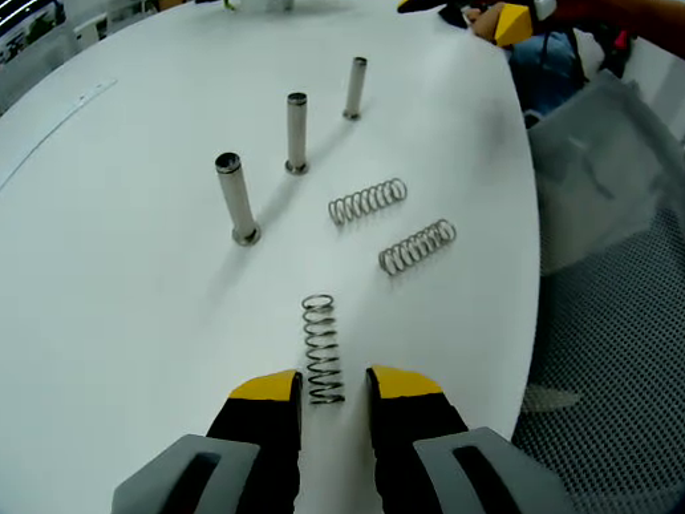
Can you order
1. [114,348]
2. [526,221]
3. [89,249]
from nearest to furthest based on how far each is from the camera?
[114,348], [89,249], [526,221]

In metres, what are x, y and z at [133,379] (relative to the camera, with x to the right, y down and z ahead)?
(-0.110, 0.068, 0.109)

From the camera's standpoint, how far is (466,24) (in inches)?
24.55

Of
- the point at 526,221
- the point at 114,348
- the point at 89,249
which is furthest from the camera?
the point at 526,221

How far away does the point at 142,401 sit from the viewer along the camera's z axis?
0.342 ft

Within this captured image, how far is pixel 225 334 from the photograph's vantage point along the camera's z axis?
0.13 m

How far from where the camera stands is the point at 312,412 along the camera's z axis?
0.390 ft

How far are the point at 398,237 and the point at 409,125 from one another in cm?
13.3

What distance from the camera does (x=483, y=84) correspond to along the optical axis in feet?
1.14

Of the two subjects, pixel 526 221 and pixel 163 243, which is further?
pixel 526 221

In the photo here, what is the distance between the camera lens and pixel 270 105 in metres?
0.23

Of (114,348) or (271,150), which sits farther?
(271,150)

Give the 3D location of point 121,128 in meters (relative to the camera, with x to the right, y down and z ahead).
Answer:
(-0.232, -0.132, 0.204)

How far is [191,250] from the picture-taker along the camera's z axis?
0.497 feet

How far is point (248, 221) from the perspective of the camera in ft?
0.48

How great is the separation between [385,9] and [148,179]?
847mm

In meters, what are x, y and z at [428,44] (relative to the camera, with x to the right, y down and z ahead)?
(0.177, -0.414, 0.420)

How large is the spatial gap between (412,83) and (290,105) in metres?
0.23

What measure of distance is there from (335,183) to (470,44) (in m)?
0.67

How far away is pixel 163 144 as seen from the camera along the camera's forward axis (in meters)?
0.20

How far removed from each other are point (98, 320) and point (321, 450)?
146mm

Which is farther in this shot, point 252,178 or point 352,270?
point 252,178

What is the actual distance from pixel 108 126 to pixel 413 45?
50.0cm
